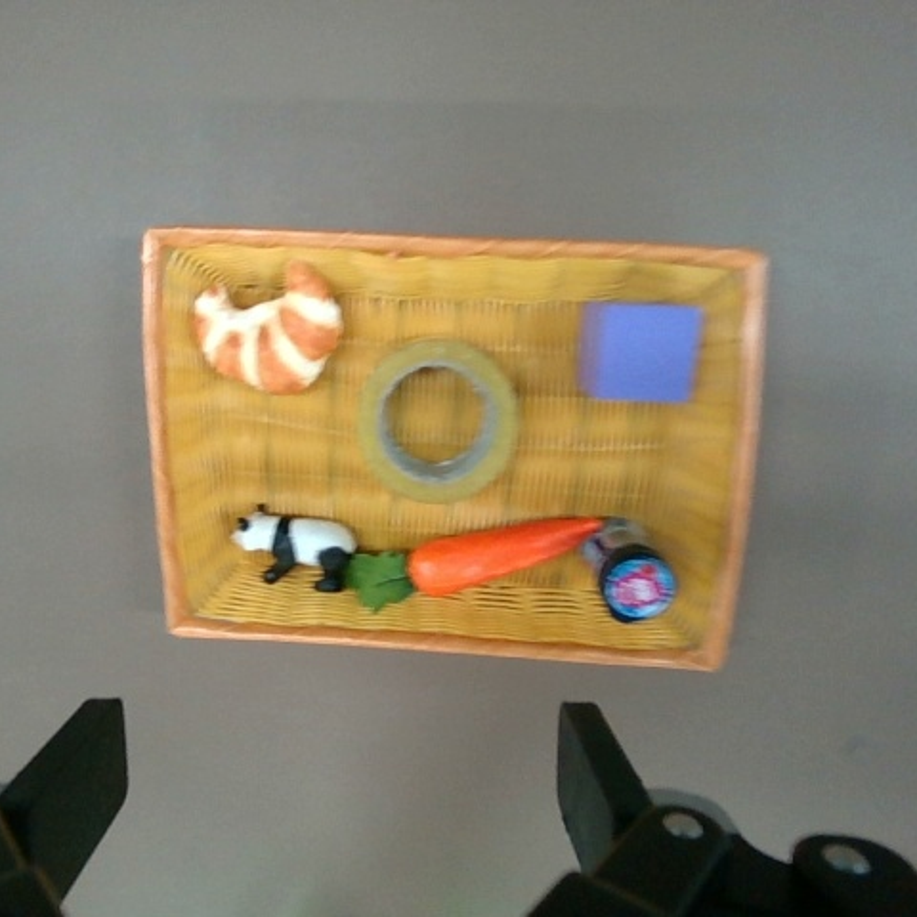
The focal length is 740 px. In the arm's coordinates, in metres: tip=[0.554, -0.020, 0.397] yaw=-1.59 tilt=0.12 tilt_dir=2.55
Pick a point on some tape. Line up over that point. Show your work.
Tape: at (430, 482)
Going straight down, the gripper lands at: (409, 448)
Gap right in the picture ~ 0.015 m
Gap up in the picture ~ -0.016 m
Picture right, in the arm's axes = (cos(yaw), sin(yaw)) = (cos(-1.59), sin(-1.59)) = (-0.019, -1.000)
Picture up, in the arm's axes = (-sin(yaw), cos(yaw)) = (1.000, -0.019)
Move = gap right * picture right + gap up * picture up = 0.015 * (-0.019, -1.000) + (-0.016) * (1.000, -0.019) = (-0.016, -0.015) m
Goal = tip + move = (0.554, -0.020) + (-0.016, -0.015) = (0.538, -0.035) m
Length of the move = sqrt((-0.016)**2 + (-0.015)**2) = 0.022 m
Lined up already (within 0.02 m)? 0.022 >= 0.02, so no
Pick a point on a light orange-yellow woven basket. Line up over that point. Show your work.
Light orange-yellow woven basket: at (669, 467)
Going straight down, the gripper lands at: (409, 448)
Gap right in the picture ~ 0.190 m
Gap up in the picture ~ -0.013 m
Picture right, in the arm's axes = (cos(yaw), sin(yaw)) = (cos(-1.59), sin(-1.59)) = (-0.019, -1.000)
Picture up, in the arm's axes = (-sin(yaw), cos(yaw)) = (1.000, -0.019)
Move = gap right * picture right + gap up * picture up = 0.190 * (-0.019, -1.000) + (-0.013) * (1.000, -0.019) = (-0.017, -0.190) m
Goal = tip + move = (0.554, -0.020) + (-0.017, -0.190) = (0.537, -0.210) m
Length of the move = sqrt((-0.017)**2 + (-0.190)**2) = 0.191 m
Lined up already (within 0.02 m)? 0.191 >= 0.02, so no
